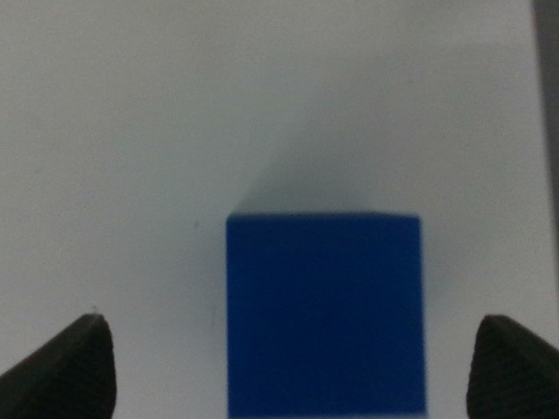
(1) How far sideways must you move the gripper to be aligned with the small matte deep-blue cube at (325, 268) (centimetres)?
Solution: right: 1.0 centimetres
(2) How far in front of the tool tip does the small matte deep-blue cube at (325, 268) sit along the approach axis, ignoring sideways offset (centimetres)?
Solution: 2.7 centimetres
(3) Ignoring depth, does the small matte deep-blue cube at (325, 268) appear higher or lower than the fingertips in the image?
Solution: higher
